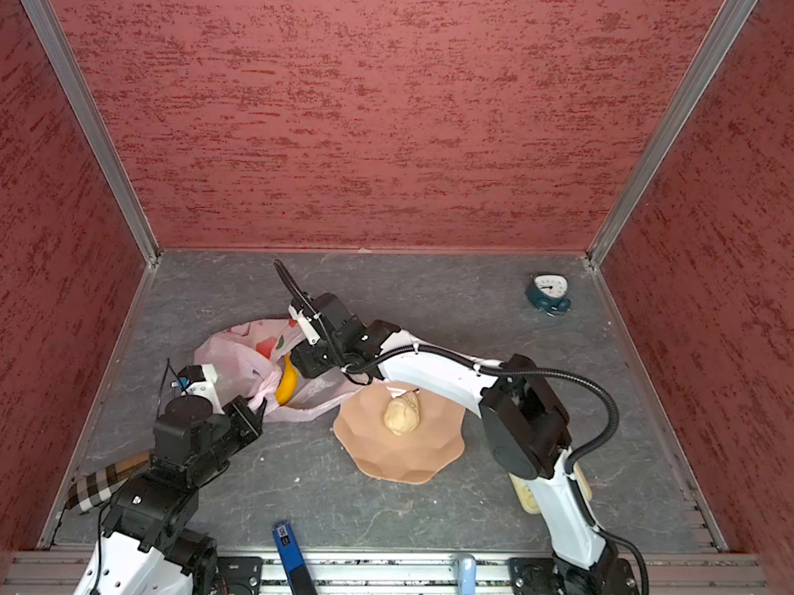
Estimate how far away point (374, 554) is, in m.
0.81
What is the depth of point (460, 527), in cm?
81.7
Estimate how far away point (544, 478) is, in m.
0.57
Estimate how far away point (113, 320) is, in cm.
109.8
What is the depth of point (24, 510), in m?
0.80
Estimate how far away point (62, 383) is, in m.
0.90
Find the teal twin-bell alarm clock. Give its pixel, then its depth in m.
(541, 288), 1.105 m
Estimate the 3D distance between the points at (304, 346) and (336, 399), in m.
0.11
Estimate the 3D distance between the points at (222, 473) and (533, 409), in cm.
43.3
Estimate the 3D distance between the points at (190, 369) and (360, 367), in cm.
25.2
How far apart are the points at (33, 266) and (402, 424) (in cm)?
72.1
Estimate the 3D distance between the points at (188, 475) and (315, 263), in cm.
72.6
